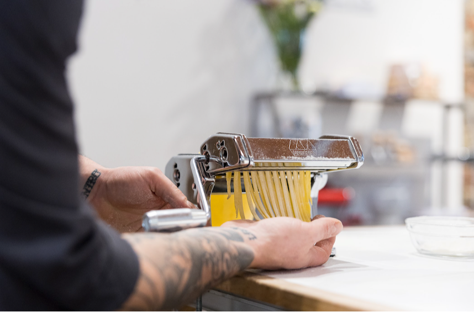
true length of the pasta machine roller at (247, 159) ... 28.0 centimeters
